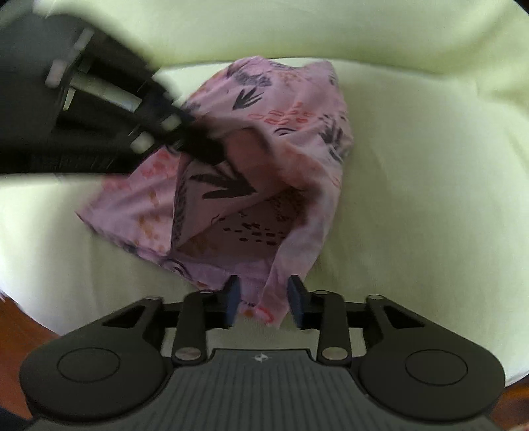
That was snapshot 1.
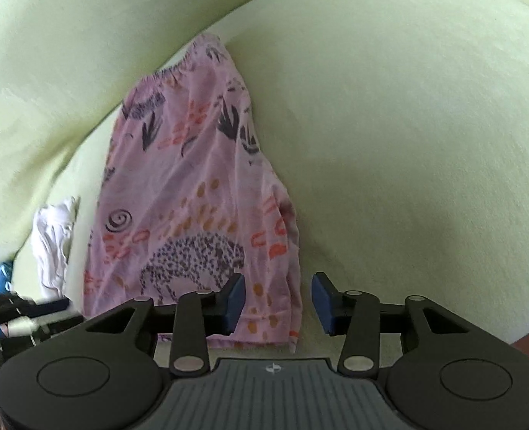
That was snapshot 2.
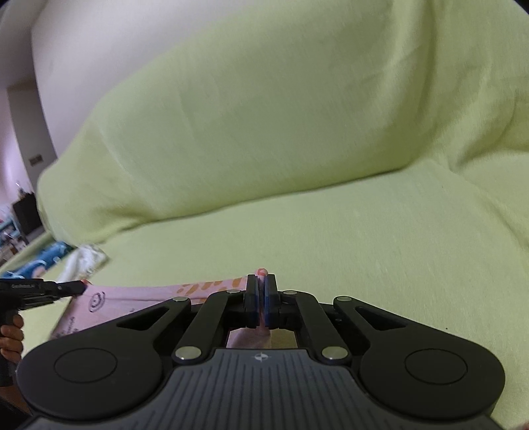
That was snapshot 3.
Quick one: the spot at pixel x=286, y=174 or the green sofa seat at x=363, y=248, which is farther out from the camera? The spot at pixel x=286, y=174
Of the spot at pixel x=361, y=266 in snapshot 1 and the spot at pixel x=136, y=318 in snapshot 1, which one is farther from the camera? The spot at pixel x=361, y=266 in snapshot 1
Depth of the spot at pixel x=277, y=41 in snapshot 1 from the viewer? 35.1 cm
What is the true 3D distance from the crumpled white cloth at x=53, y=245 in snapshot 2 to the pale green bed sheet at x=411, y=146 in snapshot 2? 48.5 cm
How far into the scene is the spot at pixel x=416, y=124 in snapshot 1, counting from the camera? 24.5 cm
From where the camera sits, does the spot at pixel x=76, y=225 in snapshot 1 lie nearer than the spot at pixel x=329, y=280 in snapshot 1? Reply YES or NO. NO
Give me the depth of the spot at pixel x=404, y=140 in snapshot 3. 35.4 cm
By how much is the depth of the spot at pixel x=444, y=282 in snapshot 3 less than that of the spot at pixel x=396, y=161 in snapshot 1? 4.1 cm
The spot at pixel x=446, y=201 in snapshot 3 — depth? 28.4 cm
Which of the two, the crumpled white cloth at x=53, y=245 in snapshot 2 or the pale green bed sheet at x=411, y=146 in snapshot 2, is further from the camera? The crumpled white cloth
